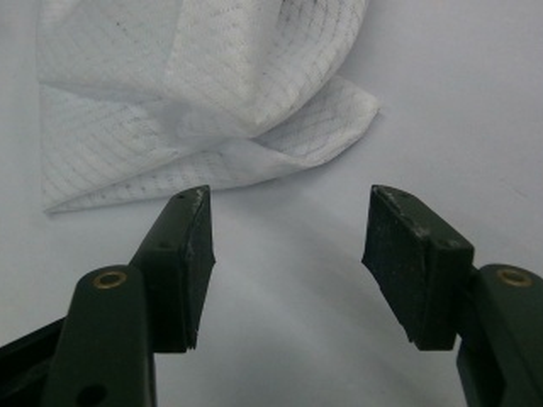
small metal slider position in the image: not in frame
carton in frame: no
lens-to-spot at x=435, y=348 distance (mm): 75
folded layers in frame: yes
